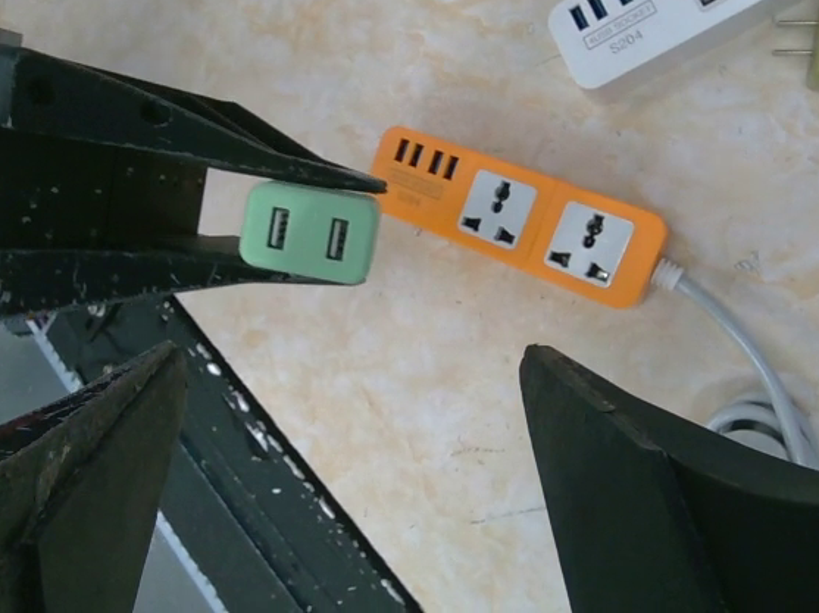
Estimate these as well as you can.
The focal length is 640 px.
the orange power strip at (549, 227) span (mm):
157
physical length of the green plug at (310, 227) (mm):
39
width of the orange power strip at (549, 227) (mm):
47
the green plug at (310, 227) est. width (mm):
26
